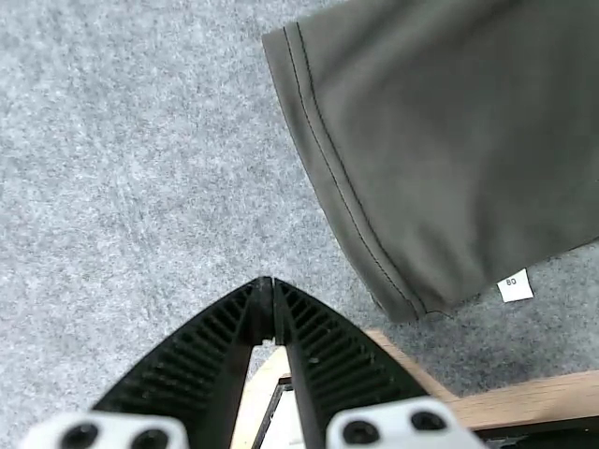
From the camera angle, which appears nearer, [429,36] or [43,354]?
[429,36]

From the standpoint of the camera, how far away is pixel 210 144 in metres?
0.226

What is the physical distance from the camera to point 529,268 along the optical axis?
225mm

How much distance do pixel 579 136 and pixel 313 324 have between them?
181 millimetres

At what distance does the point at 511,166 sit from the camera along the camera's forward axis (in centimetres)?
21.3

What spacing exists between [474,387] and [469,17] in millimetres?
195

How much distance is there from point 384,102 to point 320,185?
5.2 centimetres

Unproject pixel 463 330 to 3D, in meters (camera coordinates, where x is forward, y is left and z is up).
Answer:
(0.235, -0.097, -0.060)

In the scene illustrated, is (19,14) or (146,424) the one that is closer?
(146,424)

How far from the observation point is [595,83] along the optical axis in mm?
203

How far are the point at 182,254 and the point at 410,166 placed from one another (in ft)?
0.439

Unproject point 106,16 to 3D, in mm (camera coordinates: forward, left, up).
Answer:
(216, 92, 104)

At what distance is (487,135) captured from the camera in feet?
0.698

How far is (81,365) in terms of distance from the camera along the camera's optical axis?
0.265 metres

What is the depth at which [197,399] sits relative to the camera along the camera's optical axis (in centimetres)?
8.5

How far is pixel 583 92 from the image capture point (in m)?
0.204

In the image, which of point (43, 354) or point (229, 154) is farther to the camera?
point (43, 354)
